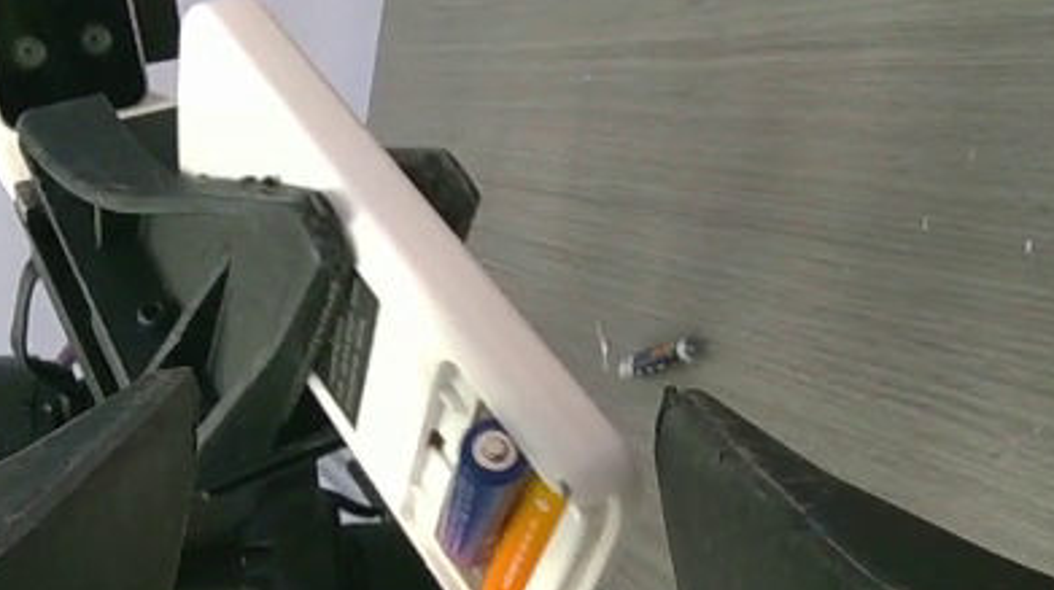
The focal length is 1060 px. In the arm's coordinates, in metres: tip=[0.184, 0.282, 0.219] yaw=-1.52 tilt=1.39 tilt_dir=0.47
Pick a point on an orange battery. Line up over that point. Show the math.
Orange battery: at (521, 550)
Where the gripper would land: (498, 409)
Gap right in the image ≈ -0.009 m, after correcting for the viewing angle (in raw pixels, the point is right of the landing spot)
Gap up in the image ≈ -0.021 m
Image right, in the arm's axes = (cos(yaw), sin(yaw)) = (cos(-1.52), sin(-1.52)) = (0.051, -0.999)
Image up, in the arm's axes = (-sin(yaw), cos(yaw)) = (0.999, 0.051)
Move = gap right × image right + gap up × image up = -0.009 × (0.051, -0.999) + (-0.021) × (0.999, 0.051) = (-0.021, 0.008) m
New position = tip + move = (0.184, 0.282) + (-0.021, 0.008) = (0.163, 0.290) m
Length of the move = √((-0.021)² + 0.008²) = 0.022 m
Lined up to begin with (within 0.02 m)? 0.022 ≥ 0.02, so no
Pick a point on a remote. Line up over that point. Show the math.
Remote: at (435, 292)
Where the gripper would land: (498, 409)
Gap right in the image ≈ -0.007 m
Gap up in the image ≈ 0.017 m
Image right, in the arm's axes = (cos(yaw), sin(yaw)) = (cos(-1.52), sin(-1.52)) = (0.051, -0.999)
Image up, in the arm's axes = (-sin(yaw), cos(yaw)) = (0.999, 0.051)
Move = gap right × image right + gap up × image up = -0.007 × (0.051, -0.999) + 0.017 × (0.999, 0.051) = (0.017, 0.008) m
New position = tip + move = (0.184, 0.282) + (0.017, 0.008) = (0.201, 0.290) m
Length of the move = √(0.017² + 0.008²) = 0.019 m
Lined up to begin with (within 0.02 m)? 0.019 < 0.02, so yes
